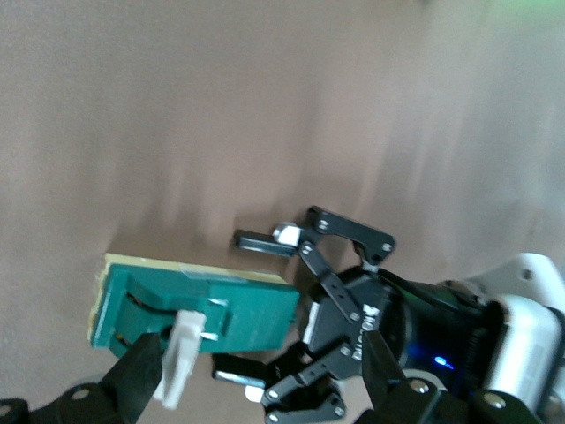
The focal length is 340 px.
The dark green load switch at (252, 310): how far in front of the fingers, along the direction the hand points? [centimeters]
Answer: Around 4.8 cm.
